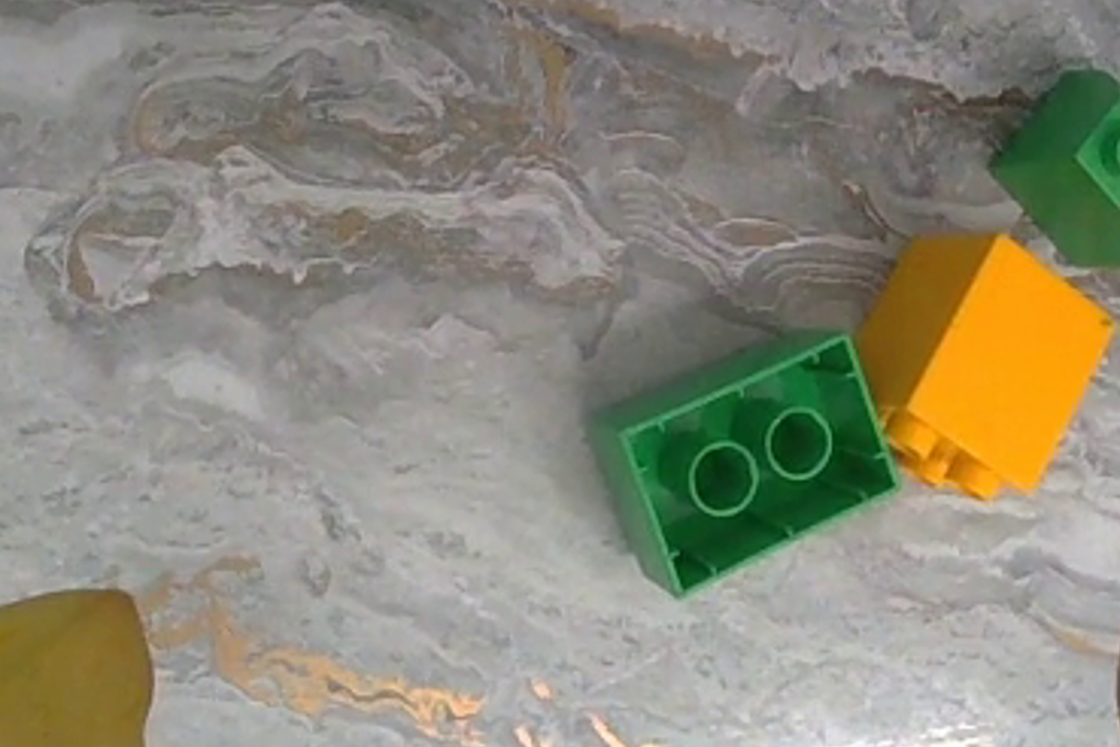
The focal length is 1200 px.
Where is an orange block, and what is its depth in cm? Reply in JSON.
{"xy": [991, 362], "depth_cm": 21.9}
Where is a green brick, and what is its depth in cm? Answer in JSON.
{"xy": [748, 460], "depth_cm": 21.4}
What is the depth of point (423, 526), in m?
0.217
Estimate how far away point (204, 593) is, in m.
0.205
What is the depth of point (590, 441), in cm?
22.6
